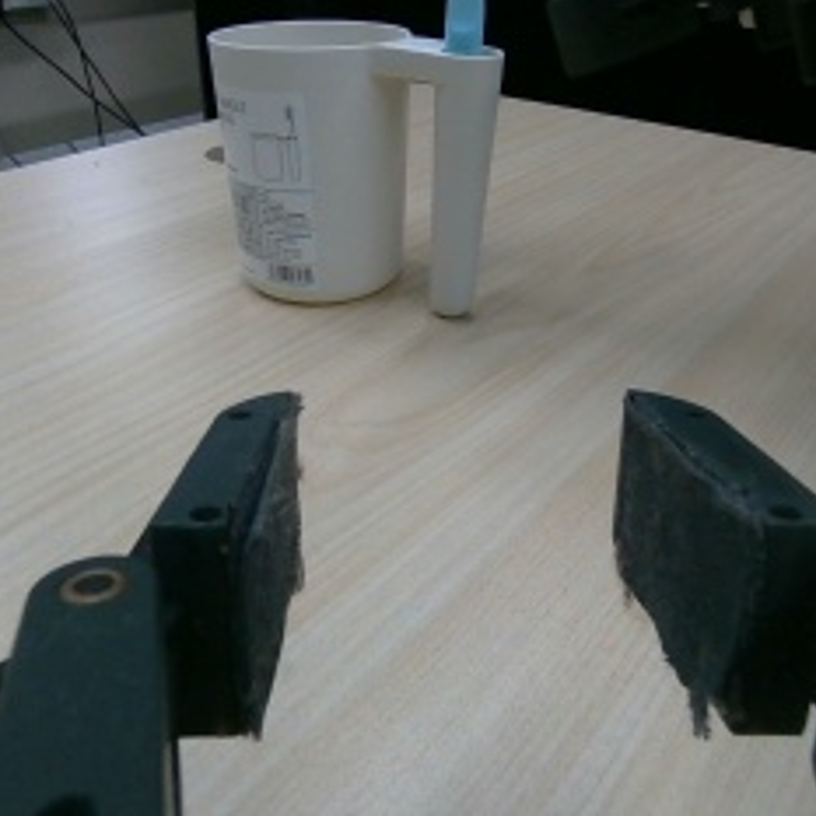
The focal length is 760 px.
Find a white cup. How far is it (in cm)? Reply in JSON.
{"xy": [313, 78], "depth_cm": 25.8}
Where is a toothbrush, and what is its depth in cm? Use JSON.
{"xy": [464, 22], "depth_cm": 24.5}
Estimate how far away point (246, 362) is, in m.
0.27
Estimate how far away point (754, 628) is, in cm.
7.3
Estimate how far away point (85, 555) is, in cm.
19.3
